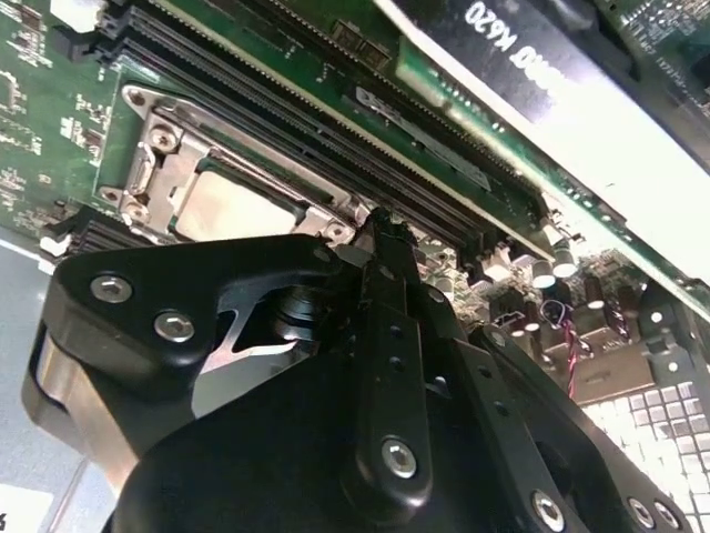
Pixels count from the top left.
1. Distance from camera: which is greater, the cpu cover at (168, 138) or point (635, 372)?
point (635, 372)
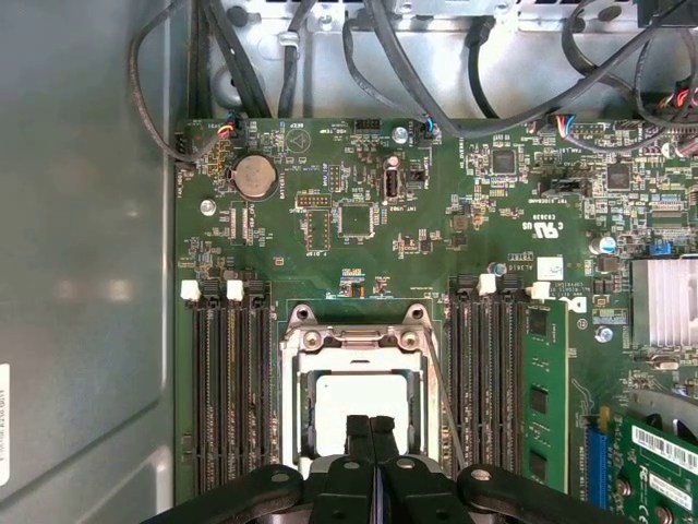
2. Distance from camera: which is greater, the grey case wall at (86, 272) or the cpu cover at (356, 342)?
the cpu cover
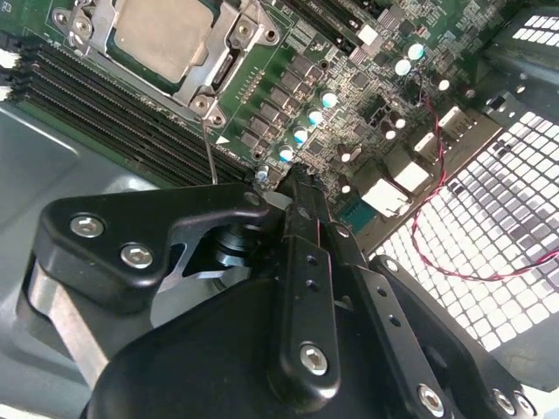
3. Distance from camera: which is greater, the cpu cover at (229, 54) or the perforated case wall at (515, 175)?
the cpu cover
